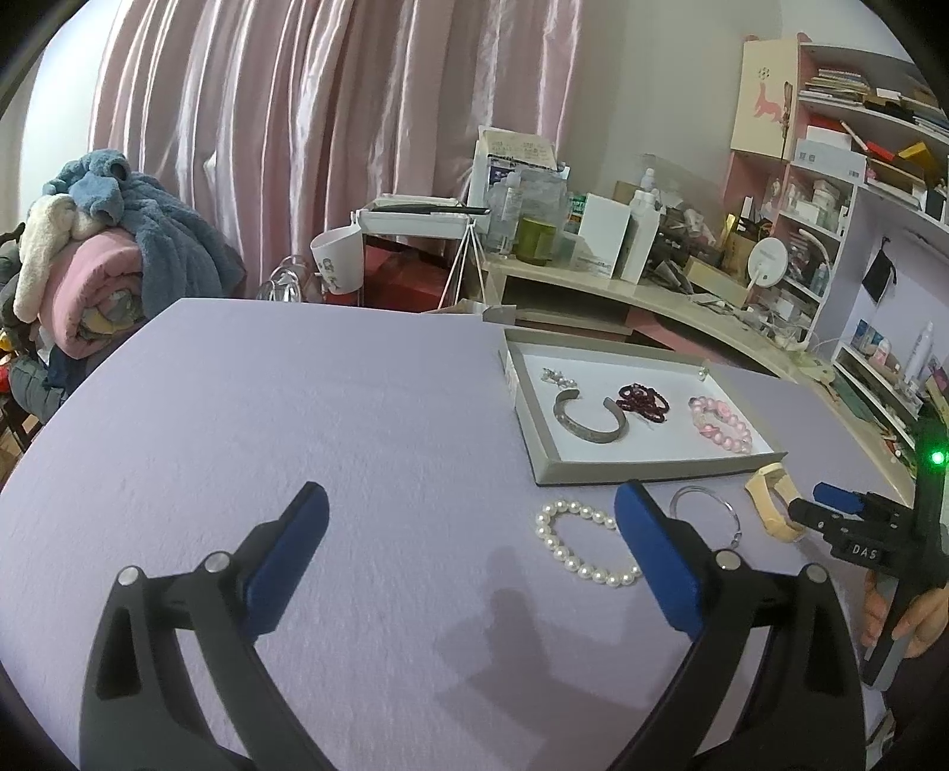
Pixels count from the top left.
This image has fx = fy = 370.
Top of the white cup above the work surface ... 49 mm
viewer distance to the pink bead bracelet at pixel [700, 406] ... 355 mm
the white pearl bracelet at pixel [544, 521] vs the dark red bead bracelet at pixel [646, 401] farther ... the dark red bead bracelet
